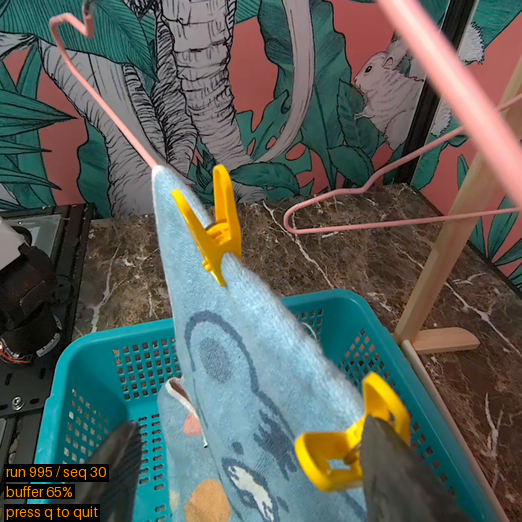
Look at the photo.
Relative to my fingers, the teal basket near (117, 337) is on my left.
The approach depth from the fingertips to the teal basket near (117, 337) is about 23.1 cm.
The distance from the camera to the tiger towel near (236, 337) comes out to 17.0 cm.
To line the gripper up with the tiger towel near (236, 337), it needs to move 0.5 cm to the left.
